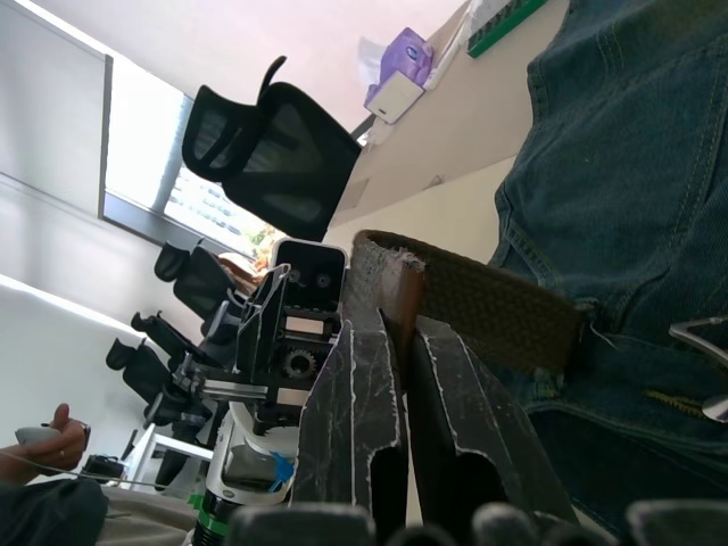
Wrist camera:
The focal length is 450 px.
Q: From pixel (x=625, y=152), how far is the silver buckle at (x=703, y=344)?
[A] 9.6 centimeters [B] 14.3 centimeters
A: B
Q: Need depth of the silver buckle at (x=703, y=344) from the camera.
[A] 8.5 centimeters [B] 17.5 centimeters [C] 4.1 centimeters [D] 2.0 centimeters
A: B
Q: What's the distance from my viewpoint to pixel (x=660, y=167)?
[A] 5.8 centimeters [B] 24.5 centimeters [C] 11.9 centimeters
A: B
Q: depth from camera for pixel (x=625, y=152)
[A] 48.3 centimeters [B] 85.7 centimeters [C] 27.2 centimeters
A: C
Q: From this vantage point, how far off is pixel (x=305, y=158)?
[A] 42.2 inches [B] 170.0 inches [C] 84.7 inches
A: A
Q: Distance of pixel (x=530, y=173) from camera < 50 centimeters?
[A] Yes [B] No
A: A
